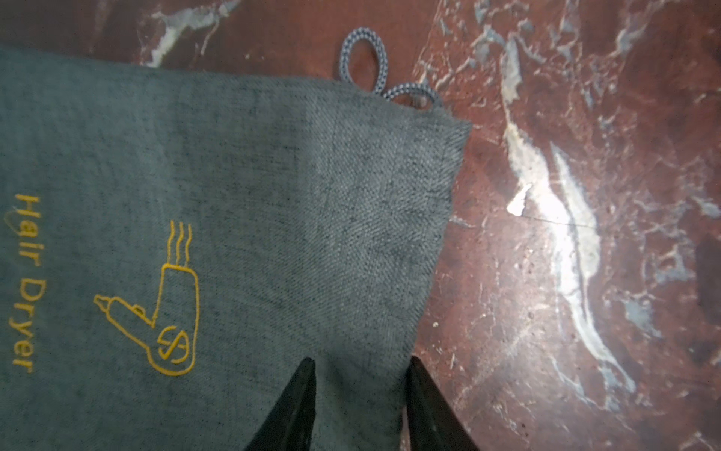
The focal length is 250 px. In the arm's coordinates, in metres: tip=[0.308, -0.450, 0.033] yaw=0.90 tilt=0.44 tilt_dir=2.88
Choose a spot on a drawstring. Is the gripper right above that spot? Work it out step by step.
Drawstring: at (361, 33)
Going straight down, the gripper lands at: (366, 346)
Gap right in the picture ≈ -0.002 m
Gap up in the picture ≈ 0.120 m
Picture right, in the arm's axes = (cos(yaw), sin(yaw)) = (cos(0.90), sin(0.90)) = (0.622, 0.783)
Picture up, in the arm's axes = (-sin(yaw), cos(yaw)) = (-0.783, 0.622)
Move = gap right × picture right + gap up × picture up = -0.002 × (0.622, 0.783) + 0.120 × (-0.783, 0.622) = (-0.095, 0.073) m
New position = tip + move = (0.308, -0.450) + (-0.095, 0.073) = (0.213, -0.377) m
Distance to move = √((-0.095)² + 0.073²) = 0.120 m
Lined up (within 0.02 m)? 0.120 ≥ 0.02, so no
